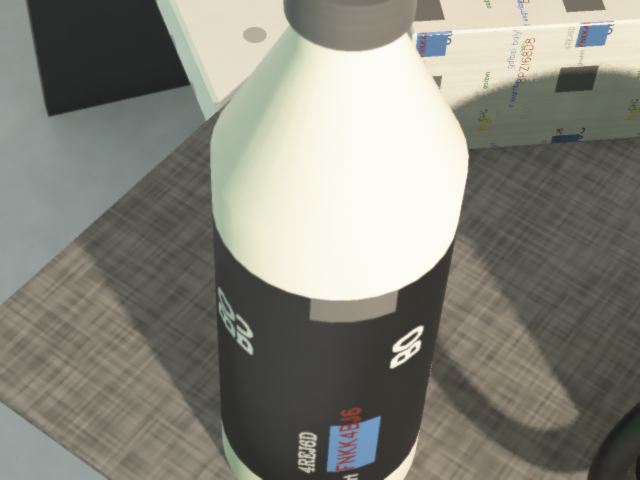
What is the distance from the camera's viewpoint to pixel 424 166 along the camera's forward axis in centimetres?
31.3

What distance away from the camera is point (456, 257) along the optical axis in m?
0.491

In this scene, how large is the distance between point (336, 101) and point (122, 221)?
215 mm

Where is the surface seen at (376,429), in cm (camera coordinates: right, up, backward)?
(1.7, -5.5, -38.5)

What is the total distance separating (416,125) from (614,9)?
0.670ft

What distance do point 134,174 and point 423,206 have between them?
1023mm

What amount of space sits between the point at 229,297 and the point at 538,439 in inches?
5.60

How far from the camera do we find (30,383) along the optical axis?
1.478ft

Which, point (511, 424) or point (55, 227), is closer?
point (511, 424)

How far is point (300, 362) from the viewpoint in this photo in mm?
353

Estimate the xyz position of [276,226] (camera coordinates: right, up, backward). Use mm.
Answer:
(-10, 3, -315)

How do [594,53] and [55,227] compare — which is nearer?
[594,53]

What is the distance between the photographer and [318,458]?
39.2cm

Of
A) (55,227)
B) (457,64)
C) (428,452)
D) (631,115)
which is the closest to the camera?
(428,452)

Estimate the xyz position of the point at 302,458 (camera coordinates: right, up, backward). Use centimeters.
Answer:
(-0.5, -6.5, -39.3)

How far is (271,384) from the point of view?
36.8cm

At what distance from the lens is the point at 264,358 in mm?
360

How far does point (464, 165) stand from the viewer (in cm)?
33.0

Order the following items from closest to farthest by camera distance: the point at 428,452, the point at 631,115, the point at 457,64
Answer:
the point at 428,452 < the point at 457,64 < the point at 631,115

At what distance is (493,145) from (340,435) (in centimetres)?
18.3

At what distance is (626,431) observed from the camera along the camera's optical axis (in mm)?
351

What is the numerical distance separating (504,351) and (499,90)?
103 mm
